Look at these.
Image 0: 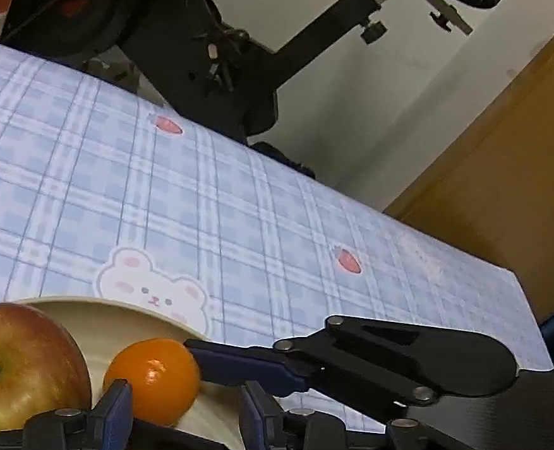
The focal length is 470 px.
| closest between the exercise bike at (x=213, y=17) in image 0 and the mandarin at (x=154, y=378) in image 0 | The mandarin |
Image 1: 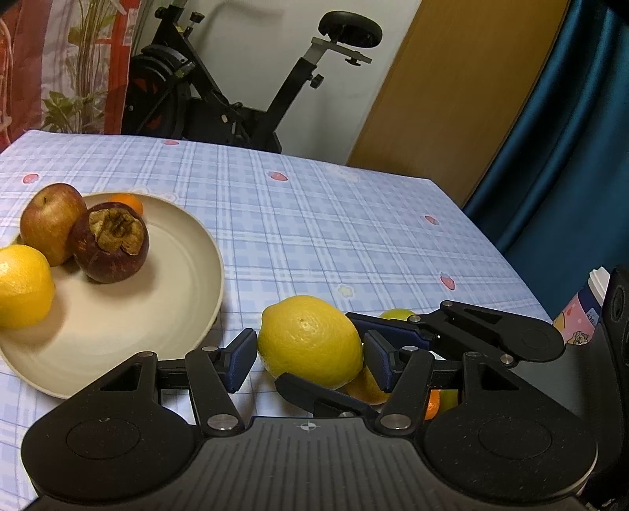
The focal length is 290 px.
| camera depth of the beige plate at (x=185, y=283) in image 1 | 20.3 cm |
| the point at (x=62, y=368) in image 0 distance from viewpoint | 11.4 cm |
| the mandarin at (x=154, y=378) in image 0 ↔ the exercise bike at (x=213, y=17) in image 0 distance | 89.9 cm |
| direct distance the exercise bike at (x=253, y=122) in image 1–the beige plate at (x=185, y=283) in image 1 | 90.6 cm |
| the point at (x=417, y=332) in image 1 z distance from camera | 17.0 cm |
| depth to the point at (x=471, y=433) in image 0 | 13.0 cm |
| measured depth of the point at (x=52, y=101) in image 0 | 28.1 cm |
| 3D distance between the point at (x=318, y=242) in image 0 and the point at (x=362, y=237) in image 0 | 6.5 cm |
